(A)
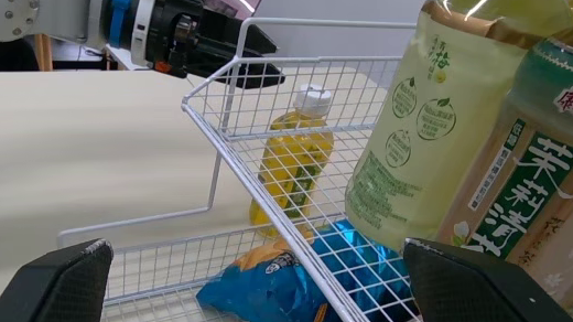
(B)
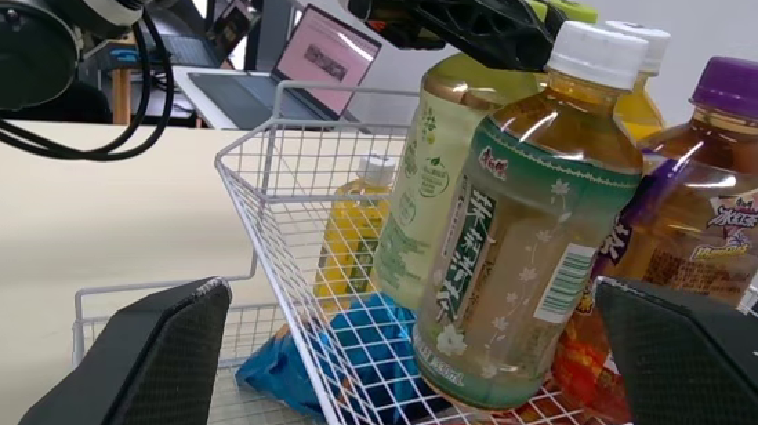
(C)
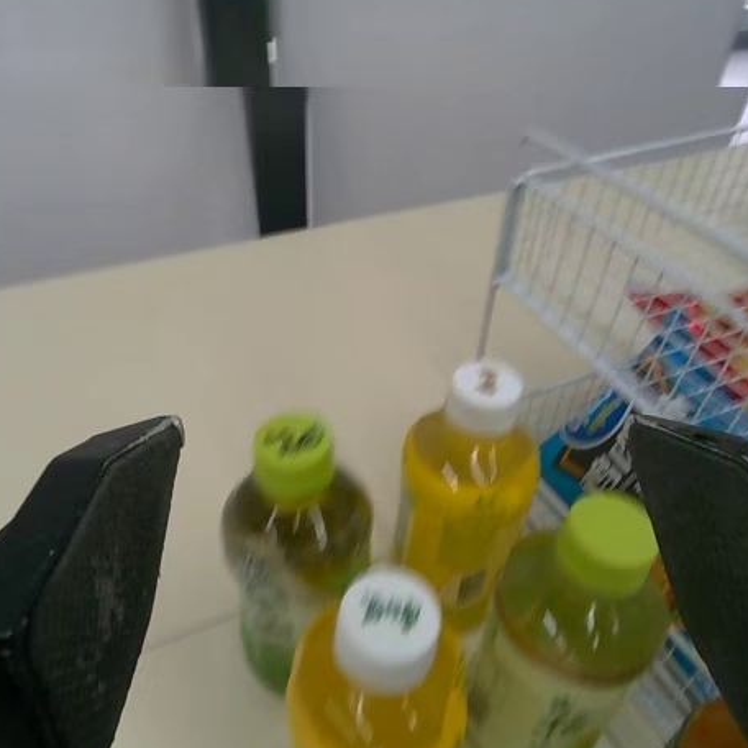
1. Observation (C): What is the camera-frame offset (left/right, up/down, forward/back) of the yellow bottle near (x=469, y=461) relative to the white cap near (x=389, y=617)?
Right: 3.7cm, up: 3.6cm, forward: 7.4cm
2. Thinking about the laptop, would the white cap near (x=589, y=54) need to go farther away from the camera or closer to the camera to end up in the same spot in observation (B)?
Farther
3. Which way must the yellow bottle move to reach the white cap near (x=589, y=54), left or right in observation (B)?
Right
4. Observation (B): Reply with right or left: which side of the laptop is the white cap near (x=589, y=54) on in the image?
Right
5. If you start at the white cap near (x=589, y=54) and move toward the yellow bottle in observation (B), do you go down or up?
Down
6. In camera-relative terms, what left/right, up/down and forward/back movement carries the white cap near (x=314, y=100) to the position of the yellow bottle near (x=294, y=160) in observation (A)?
Left: 1.4cm, down: 4.8cm, forward: 1.4cm
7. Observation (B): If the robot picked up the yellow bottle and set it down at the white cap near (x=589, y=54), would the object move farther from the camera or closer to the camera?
Closer
